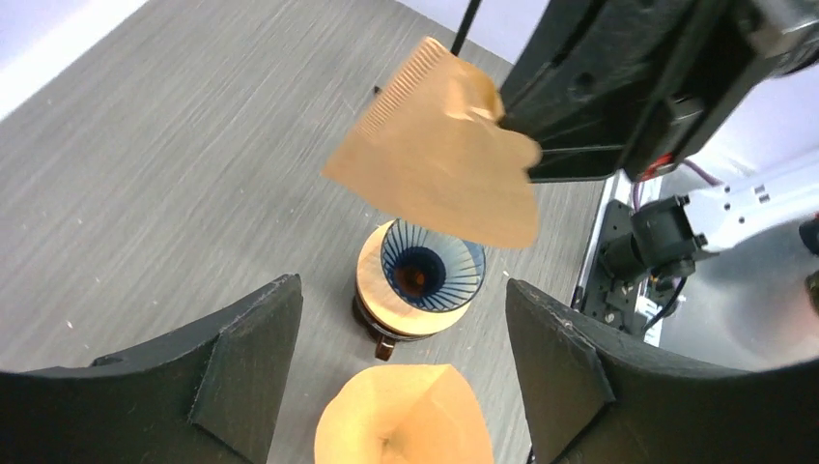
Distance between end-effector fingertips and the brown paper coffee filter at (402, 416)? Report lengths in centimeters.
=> 18.8 cm
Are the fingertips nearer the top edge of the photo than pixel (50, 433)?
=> yes
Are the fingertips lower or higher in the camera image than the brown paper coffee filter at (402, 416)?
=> higher
